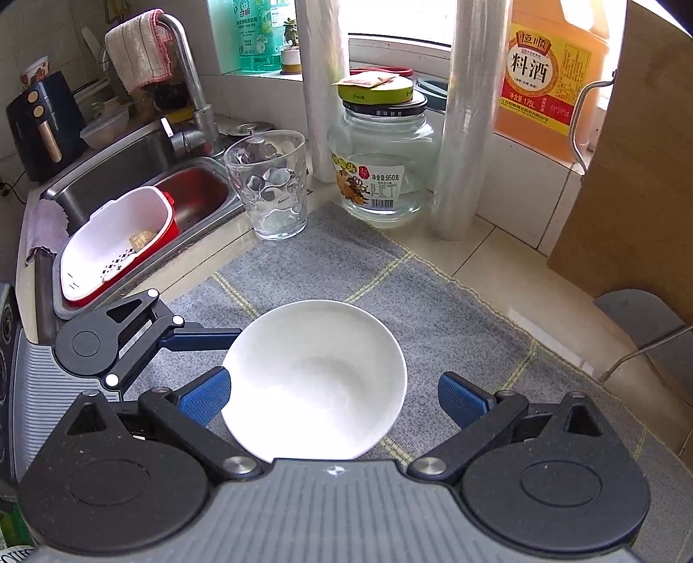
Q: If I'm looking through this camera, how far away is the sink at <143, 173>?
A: 28.0 inches.
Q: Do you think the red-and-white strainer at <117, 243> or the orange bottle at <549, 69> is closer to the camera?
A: The orange bottle.
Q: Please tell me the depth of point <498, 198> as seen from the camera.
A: 12.4 inches.
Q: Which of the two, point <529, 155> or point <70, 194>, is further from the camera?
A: Point <70, 194>.
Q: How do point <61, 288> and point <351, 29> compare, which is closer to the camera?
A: Point <61, 288>.
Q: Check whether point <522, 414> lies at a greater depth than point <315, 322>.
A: No.
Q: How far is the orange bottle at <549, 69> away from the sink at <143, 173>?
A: 35.1 inches.
